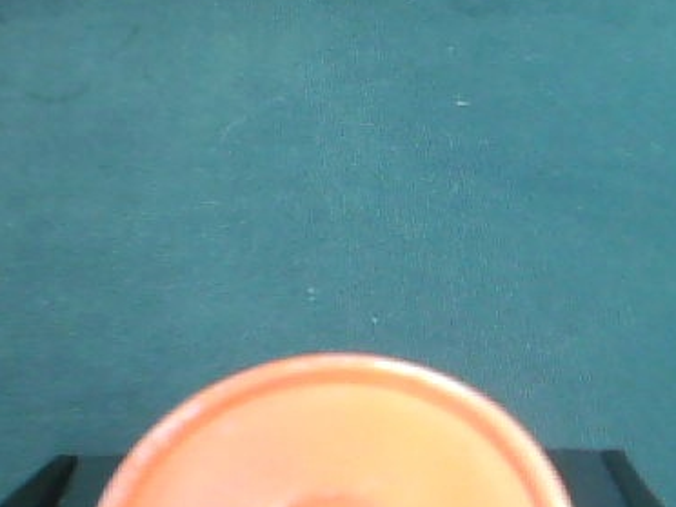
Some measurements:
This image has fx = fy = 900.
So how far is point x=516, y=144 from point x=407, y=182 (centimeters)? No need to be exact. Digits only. 8
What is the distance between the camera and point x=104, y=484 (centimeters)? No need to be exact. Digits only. 10
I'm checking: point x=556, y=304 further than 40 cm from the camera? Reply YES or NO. YES
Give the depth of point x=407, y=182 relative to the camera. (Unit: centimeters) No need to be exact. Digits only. 54
